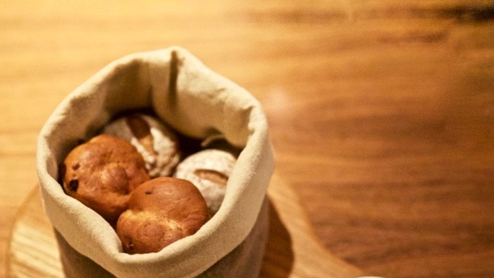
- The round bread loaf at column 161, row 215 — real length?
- About 0.067 metres
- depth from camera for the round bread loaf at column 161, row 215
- About 0.470 metres
